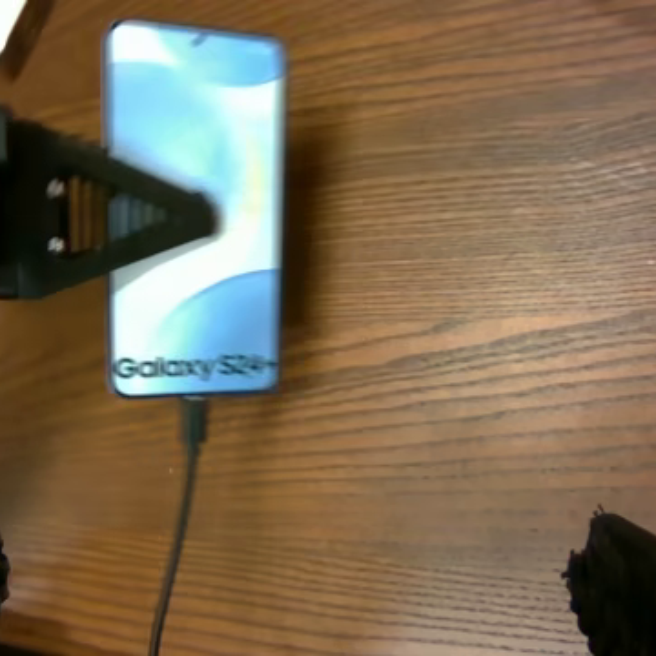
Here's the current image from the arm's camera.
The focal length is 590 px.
required lateral move for the phone at pixel <192, 102> ... Left
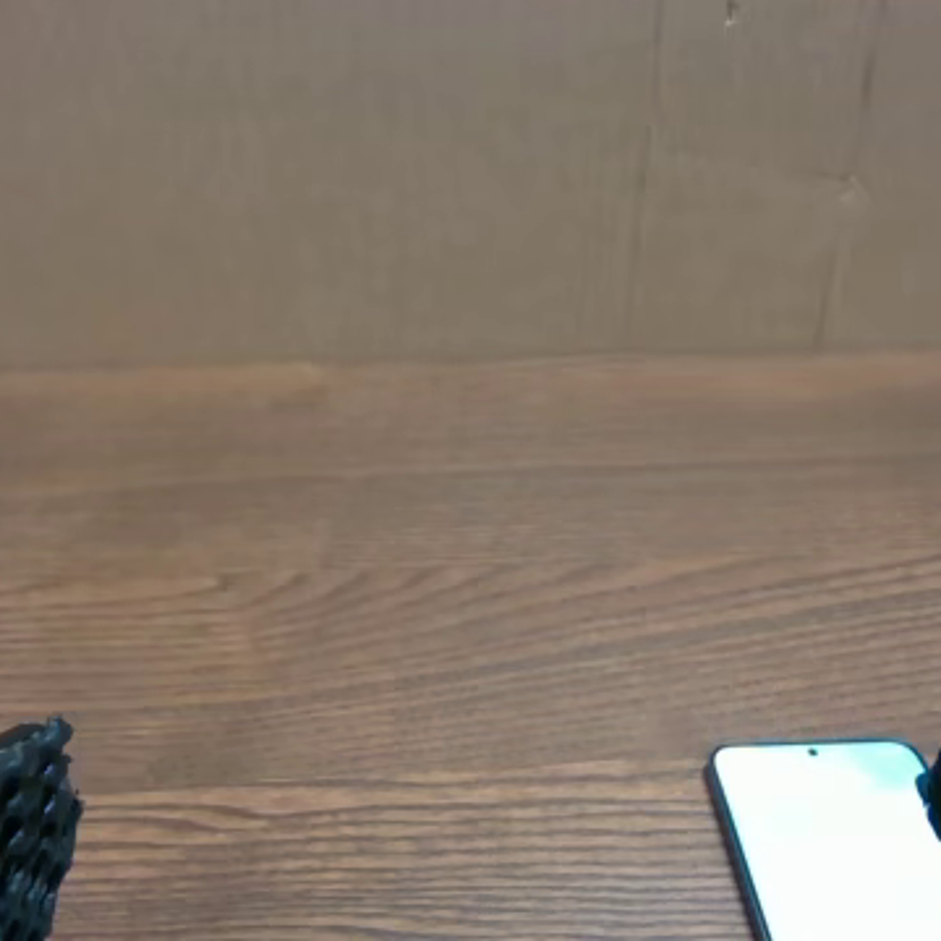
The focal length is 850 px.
required lateral move for the phone at pixel <835, 850> ... Right
